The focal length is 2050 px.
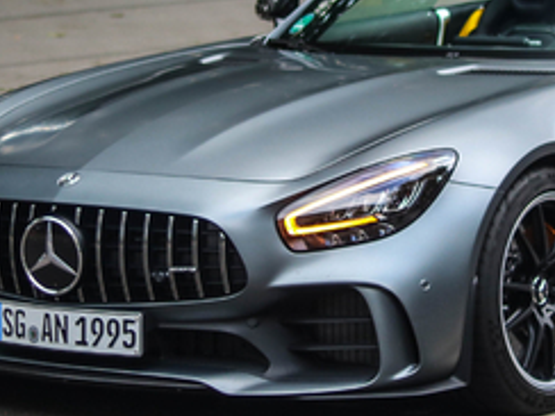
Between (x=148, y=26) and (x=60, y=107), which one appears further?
(x=148, y=26)

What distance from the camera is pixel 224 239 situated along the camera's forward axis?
508cm

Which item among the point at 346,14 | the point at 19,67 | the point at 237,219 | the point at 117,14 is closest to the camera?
the point at 237,219

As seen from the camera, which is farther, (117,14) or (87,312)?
(117,14)

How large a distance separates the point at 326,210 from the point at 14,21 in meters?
12.0

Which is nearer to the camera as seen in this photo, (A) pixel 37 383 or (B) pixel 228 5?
(A) pixel 37 383

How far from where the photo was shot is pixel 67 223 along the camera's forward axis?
17.2ft

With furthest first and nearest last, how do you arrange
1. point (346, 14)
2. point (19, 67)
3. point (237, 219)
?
point (19, 67)
point (346, 14)
point (237, 219)

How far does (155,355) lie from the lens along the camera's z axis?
17.1 feet

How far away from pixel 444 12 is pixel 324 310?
1.73 meters

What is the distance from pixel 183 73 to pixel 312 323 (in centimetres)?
136

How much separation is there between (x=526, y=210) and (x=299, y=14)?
182cm

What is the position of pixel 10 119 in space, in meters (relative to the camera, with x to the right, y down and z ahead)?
(-0.77, -0.26, 5.95)

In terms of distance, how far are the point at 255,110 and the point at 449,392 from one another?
3.05 feet

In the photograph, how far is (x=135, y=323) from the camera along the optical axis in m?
5.19

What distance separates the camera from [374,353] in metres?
5.09

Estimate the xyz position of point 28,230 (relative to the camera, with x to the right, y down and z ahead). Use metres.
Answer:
(-0.64, 0.06, 5.32)

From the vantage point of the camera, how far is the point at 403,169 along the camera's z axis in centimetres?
515

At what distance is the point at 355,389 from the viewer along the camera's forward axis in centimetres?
510

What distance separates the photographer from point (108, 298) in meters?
5.24

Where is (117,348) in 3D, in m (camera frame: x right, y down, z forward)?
(-0.40, 0.36, 5.22)

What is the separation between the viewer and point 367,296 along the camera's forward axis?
5.05m

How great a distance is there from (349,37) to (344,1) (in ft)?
0.86
